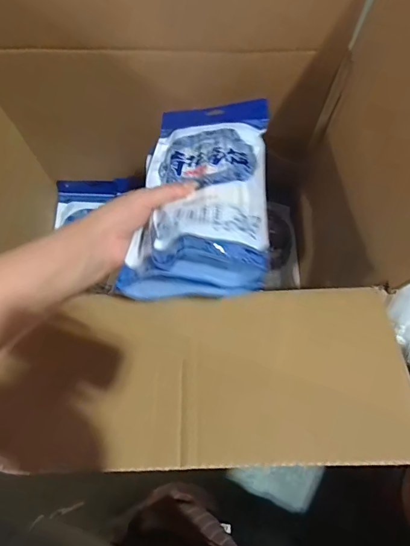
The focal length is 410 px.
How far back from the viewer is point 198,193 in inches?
17.22

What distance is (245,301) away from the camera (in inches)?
17.85

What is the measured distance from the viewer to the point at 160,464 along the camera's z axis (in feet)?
1.158

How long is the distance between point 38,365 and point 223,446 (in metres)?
0.191

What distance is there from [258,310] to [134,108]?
2.598ft

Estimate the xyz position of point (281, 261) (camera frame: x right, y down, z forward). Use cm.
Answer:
(15.4, -2.4, 84.0)

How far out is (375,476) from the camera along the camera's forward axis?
2.797 feet

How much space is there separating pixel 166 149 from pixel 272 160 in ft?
1.186

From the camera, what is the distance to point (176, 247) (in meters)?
0.379

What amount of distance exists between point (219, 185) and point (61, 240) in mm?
169

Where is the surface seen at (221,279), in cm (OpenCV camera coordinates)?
(1.5, 0.6, 38.6)

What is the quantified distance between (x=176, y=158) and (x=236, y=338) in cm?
22.9

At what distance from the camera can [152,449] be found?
14.19 inches

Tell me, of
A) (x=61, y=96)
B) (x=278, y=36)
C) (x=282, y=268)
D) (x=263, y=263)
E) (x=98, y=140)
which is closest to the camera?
(x=263, y=263)

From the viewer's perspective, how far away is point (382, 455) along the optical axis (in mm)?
351

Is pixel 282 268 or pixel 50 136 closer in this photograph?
pixel 282 268

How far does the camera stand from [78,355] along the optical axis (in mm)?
409

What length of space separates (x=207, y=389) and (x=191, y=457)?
6.1 cm

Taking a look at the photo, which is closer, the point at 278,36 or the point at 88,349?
the point at 88,349

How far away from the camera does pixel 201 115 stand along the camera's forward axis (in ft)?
1.912

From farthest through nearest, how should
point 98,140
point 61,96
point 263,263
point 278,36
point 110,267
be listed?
point 98,140
point 61,96
point 278,36
point 110,267
point 263,263

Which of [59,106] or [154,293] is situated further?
[59,106]

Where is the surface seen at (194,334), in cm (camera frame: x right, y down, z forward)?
(-1.1, 6.3, 42.2)
